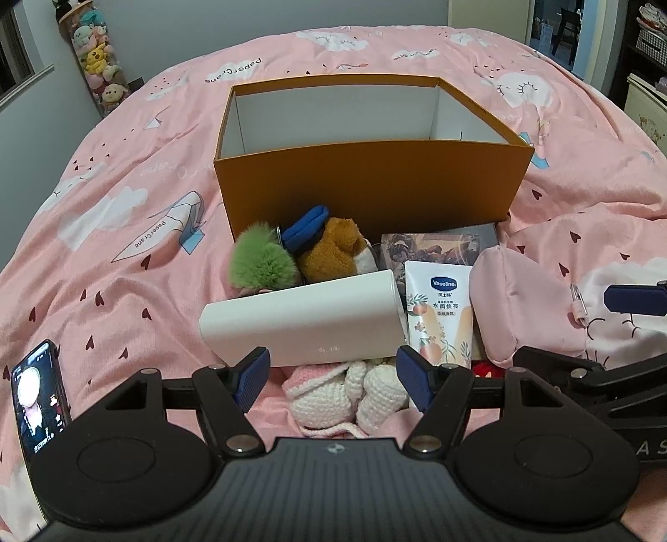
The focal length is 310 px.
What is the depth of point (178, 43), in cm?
145.5
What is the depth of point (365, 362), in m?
0.224
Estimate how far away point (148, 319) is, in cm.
23.3
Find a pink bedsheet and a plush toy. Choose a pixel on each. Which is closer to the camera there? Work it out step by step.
Pink bedsheet: at (114, 272), depth ≈ 25.4 cm
Plush toy: at (341, 253), depth ≈ 22.3 cm
Depths: 22.3 < 25.4
Answer: plush toy
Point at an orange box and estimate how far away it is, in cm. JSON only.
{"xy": [397, 153], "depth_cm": 23.3}
